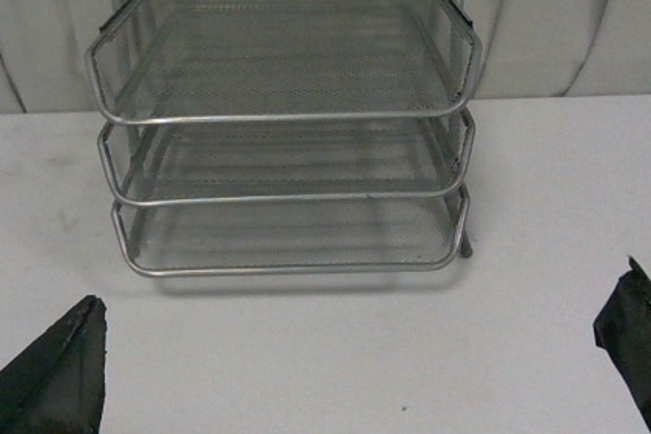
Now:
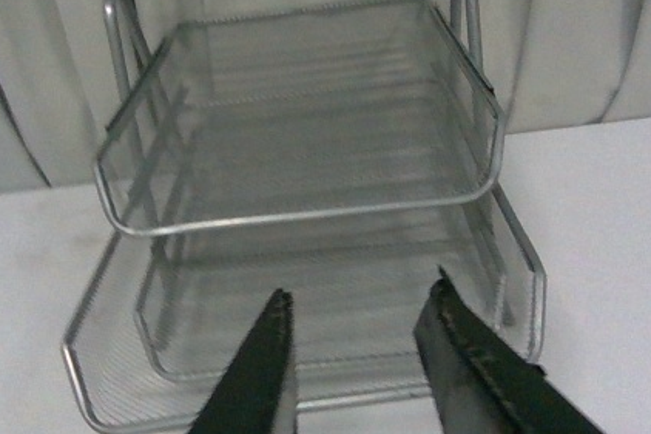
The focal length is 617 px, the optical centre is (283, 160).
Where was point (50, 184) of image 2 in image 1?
[26, 110]
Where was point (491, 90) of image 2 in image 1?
[470, 23]
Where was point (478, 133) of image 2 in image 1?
[454, 68]
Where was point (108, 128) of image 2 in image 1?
[102, 29]
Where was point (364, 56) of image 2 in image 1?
[349, 7]
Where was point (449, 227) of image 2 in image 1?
[416, 172]
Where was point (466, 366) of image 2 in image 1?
on the gripper
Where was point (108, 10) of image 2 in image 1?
out of view
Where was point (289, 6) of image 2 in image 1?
out of view
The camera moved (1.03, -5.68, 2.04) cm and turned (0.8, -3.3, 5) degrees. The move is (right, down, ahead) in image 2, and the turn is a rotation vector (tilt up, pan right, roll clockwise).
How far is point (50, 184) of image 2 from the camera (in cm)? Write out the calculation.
In image 1: (26, 110)
Lens distortion: small
Corrected for the turn = (26, 110) rotated by (-0.8, 3.3, -5) degrees = (64, 140)
Parallax in y = 140 - 184 = -44 px
Pixels from centre = 140 - 160 = -20 px
Depth = (focal length * move down - pixels from centre * move ahead) / parallax = (617 * (-5.68) - (-20) * 2.04) / (-44) = (-3504.56 - (-40.8)) / (-44) = -3463.76 / (-44) = 78.7 cm
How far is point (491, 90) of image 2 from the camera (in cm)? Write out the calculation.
In image 1: (470, 23)
Lens distortion: small
Corrected for the turn = (470, 23) rotated by (-0.8, 3.3, -5) degrees = (496, 12)
Parallax in y = 12 - 90 = -78 px
Pixels from centre = 12 - 160 = -148 px
Depth = (focal length * move down - pixels from centre * move ahead) / parallax = (617 * (-5.68) - (-148) * 2.04) / (-78) = (-3504.56 - (-301.92)) / (-78) = -3202.64 / (-78) = 41.1 cm
